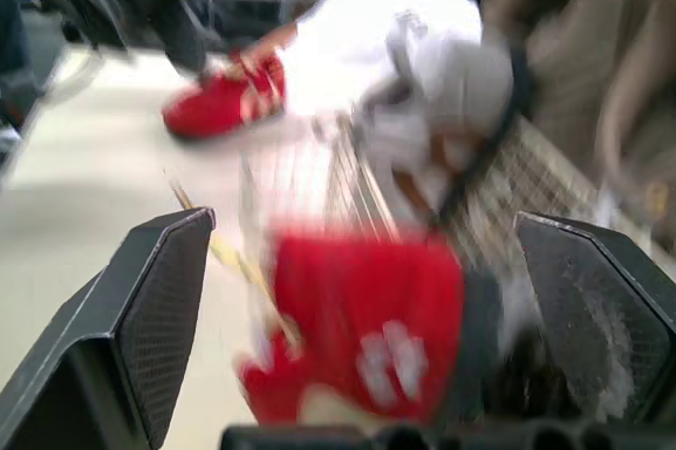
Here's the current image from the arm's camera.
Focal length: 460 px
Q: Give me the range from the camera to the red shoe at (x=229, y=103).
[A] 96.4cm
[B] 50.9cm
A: [B]
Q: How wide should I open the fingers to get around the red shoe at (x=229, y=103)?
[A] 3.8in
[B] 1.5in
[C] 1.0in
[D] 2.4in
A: [D]
